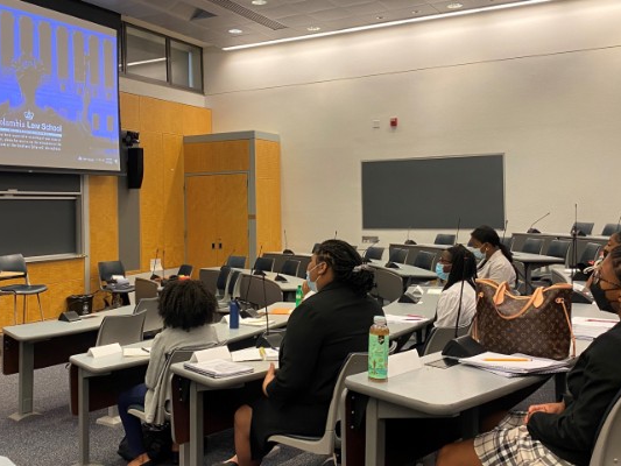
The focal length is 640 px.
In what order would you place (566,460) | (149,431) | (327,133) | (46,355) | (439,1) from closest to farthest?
1. (566,460)
2. (149,431)
3. (46,355)
4. (439,1)
5. (327,133)

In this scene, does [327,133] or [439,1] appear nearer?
[439,1]

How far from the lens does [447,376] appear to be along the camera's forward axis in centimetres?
239

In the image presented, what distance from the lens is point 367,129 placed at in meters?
10.4

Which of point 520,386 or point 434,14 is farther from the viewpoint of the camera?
point 434,14

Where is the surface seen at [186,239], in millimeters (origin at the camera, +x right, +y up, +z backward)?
(-2076, -107, -10688)

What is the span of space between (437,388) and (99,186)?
7.62 meters

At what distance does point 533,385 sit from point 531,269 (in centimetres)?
567

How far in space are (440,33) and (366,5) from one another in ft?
4.84

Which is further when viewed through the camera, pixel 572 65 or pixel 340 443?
pixel 572 65

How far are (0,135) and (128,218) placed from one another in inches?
102

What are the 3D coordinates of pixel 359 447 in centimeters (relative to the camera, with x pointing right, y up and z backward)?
(18, -79, -236)

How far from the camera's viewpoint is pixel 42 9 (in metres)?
7.73

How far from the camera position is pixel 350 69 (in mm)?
10469

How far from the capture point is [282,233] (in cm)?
1101

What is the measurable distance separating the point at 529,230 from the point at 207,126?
18.6 feet

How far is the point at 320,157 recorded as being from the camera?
35.2ft

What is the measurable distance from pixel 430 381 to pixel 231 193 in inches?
324

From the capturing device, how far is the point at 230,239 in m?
10.3

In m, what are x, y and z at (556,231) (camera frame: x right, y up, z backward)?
(3.49, 0.03, -9.34)

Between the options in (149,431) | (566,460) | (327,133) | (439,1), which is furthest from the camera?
(327,133)

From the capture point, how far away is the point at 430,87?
993cm

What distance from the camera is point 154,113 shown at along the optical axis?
9.95 meters
